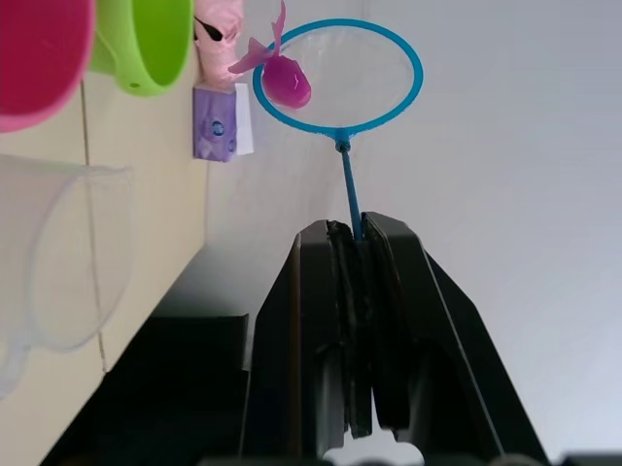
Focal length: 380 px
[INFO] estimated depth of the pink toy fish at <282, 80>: 16.0 cm
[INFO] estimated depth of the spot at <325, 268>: 6.9 cm
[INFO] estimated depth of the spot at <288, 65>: 17.1 cm
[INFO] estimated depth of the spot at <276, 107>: 15.5 cm
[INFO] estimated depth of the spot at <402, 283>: 6.3 cm
